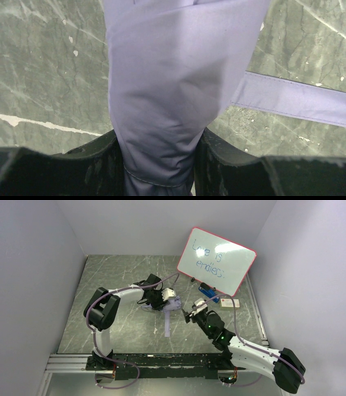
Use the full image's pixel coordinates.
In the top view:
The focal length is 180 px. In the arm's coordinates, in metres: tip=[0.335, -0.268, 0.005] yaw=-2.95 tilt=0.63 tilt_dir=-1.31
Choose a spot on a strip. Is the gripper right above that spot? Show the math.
Strip: pixel (293, 100)
Where the gripper would land: (165, 117)
Offset right in the image ≈ 0.106 m
Offset up in the image ≈ 0.018 m
Image right, in the arm's axes = (cos(yaw), sin(yaw)) = (cos(-2.95), sin(-2.95)) = (-0.982, -0.190)
Image up, in the arm's axes = (-sin(yaw), cos(yaw)) = (0.190, -0.982)
Move = offset right × image right + offset up × image up = 0.106 × (-0.982, -0.190) + 0.018 × (0.190, -0.982) = (-0.101, -0.038) m
Goal = tip + move = (0.335, -0.268) + (-0.101, -0.038) = (0.234, -0.306) m
Length of the move = √((-0.101)² + (-0.038)²) = 0.108 m
Lined up (within 0.02 m)? 0.108 ≥ 0.02, so no
